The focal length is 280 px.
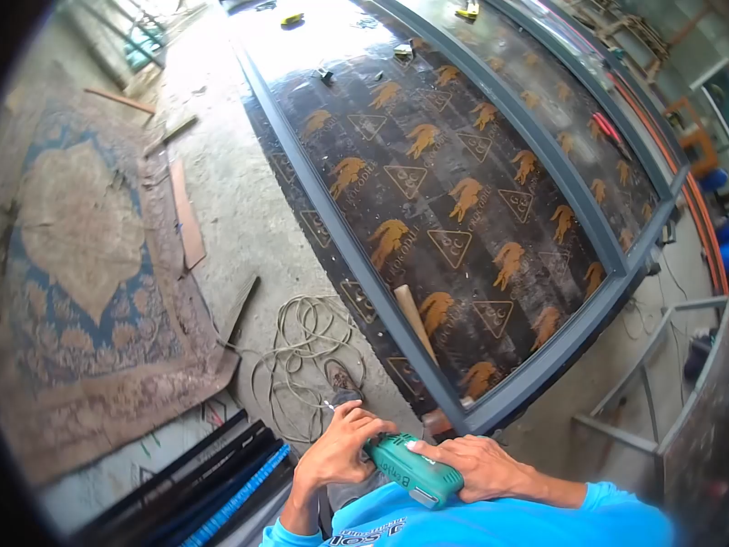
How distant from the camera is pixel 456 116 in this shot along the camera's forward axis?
573mm

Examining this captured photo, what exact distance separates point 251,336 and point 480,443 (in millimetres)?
1208

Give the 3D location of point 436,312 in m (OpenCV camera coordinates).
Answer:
(0.137, 0.074, 0.515)

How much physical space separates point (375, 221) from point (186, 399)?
42.58 inches

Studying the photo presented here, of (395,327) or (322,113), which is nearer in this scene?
(395,327)

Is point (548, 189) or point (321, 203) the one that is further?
point (548, 189)

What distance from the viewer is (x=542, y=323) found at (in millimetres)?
502

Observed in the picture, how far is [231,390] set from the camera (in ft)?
4.100

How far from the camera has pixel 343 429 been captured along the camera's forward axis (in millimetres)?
317

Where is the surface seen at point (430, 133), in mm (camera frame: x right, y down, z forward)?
(143, -316, 564)

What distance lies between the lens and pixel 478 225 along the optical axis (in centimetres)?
53.6

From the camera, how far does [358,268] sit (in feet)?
1.438

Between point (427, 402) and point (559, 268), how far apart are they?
41.1cm

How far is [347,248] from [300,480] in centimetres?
35.3

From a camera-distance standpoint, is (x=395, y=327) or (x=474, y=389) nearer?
(x=395, y=327)

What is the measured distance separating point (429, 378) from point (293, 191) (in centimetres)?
44.4

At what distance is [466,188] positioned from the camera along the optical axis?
0.544 meters

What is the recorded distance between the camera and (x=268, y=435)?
120.2 centimetres

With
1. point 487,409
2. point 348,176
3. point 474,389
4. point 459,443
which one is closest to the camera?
point 459,443

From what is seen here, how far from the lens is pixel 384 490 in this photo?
1.384ft

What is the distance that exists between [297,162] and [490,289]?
0.439 meters

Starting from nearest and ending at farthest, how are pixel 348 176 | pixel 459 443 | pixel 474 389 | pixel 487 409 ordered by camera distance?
pixel 459 443 → pixel 487 409 → pixel 474 389 → pixel 348 176

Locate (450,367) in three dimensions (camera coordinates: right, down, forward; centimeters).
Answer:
(16.3, 18.4, 50.4)
